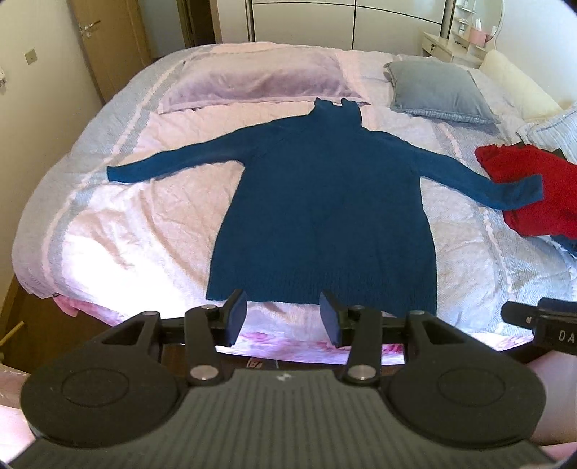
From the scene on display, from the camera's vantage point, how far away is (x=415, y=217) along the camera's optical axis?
0.552 metres

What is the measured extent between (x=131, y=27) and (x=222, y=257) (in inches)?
99.10

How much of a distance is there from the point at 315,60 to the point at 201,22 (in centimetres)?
295.7

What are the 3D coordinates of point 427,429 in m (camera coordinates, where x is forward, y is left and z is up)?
(0.038, -0.030, -0.040)

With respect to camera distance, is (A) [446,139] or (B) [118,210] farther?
(A) [446,139]

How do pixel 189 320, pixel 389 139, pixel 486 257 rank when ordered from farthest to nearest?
pixel 389 139 > pixel 486 257 > pixel 189 320

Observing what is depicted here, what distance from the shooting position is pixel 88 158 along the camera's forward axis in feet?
2.416

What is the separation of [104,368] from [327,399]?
0.191ft

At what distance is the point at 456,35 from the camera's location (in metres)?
1.353

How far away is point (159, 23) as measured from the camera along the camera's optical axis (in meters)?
2.295

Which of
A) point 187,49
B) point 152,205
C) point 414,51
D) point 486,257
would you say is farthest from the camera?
point 414,51

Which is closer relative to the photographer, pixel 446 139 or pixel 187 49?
pixel 446 139

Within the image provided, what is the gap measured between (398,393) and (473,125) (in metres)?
1.121

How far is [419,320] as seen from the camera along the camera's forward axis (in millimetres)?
86

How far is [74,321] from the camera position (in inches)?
41.16

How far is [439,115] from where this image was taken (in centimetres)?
80.0

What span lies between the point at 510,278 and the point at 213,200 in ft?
2.380

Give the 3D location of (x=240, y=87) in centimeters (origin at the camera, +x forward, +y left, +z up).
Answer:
(85.5, 14.7, 52.9)

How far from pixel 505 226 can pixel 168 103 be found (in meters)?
1.178

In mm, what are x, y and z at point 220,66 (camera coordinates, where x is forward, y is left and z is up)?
(875, 238, 651)

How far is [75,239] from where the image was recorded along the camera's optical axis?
1.678 ft

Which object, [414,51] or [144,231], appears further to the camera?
[414,51]

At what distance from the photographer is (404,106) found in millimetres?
823
